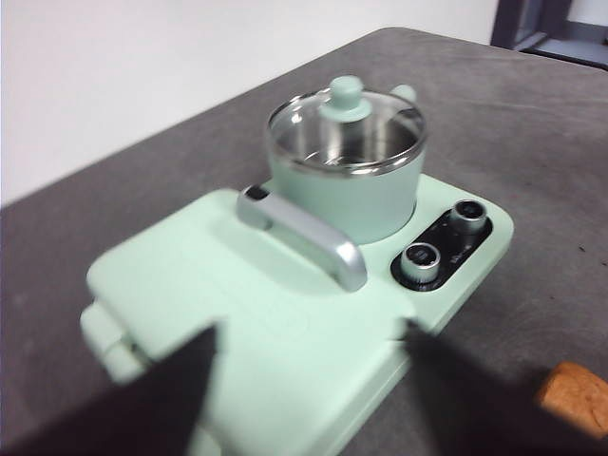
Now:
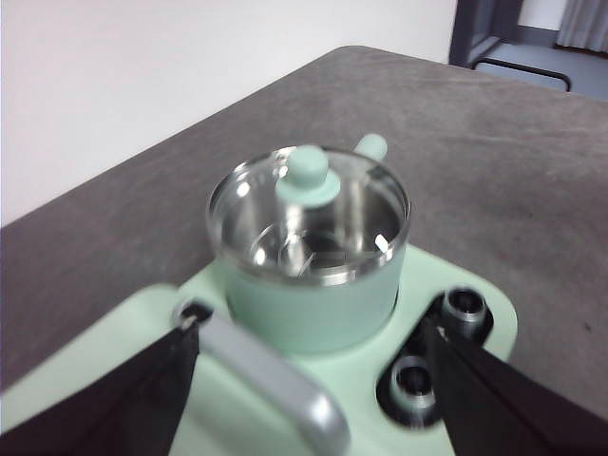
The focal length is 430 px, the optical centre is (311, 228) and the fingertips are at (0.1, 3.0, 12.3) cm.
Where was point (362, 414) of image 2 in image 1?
[379, 280]
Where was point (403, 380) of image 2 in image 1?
[411, 254]
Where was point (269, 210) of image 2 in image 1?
[315, 142]
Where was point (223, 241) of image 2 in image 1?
[279, 146]
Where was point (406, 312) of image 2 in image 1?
[420, 219]
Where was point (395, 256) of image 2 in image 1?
[410, 163]
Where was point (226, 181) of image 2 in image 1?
[283, 109]
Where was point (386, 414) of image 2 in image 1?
[397, 282]
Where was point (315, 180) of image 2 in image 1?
[351, 102]
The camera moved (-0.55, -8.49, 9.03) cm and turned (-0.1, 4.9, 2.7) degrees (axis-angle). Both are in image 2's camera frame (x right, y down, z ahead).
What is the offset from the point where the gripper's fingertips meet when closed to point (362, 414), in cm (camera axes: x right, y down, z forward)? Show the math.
Same point in image 1: (379, 280)
Lens distortion: small
Corrected for the turn = (379, 280) rotated by (0.1, -4.9, -2.7) degrees = (344, 276)
Parallax in y = 276 − 414 = -138 px
Pixels from centre = 276 − 228 = 48 px
Depth = (focal length × move down − pixels from centre × move ahead) / parallax = (430 × (-8.49) − 48 × 9.03) / (-138) = (-3650.7 − 433.44) / (-138) = -4084.14 / (-138) = 29.6 cm
Right of the camera = (x − centre x) × depth / focal length = (362 − 311) × 29.6 / 430 = 3.5 cm
Down from the camera = (y − centre y) × depth / focal length = (414 − 228) × 29.6 / 430 = 12.8 cm
Offset = (right, down, depth) − fingertips = (3.5, 12.8, 29.6) − (0.1, 3.0, 12.3) = (3.4, 9.8, 17.3) cm
Between the fingers? no
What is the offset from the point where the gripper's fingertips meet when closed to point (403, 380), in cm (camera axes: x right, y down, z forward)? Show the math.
Same point in image 1: (411, 254)
Lens distortion: small
Corrected for the turn = (411, 254) rotated by (0.1, -4.9, -2.7) degrees = (374, 249)
Parallax in y = 249 − 380 = -131 px
Pixels from centre = 249 − 228 = 21 px
Depth = (focal length × move down − pixels from centre × move ahead) / parallax = (430 × (-8.49) − 21 × 9.03) / (-131) = (-3650.7 − 189.63) / (-131) = -3840.33 / (-131) = 29.3 cm
Right of the camera = (x − centre x) × depth / focal length = (403 − 311) × 29.3 / 430 = 6.3 cm
Down from the camera = (y − centre y) × depth / focal length = (380 − 228) × 29.3 / 430 = 10.4 cm
Offset = (right, down, depth) − fingertips = (6.3, 10.4, 29.3) − (0.1, 3.0, 12.3) = (6.2, 7.4, 17.0) cm
Between the fingers? no
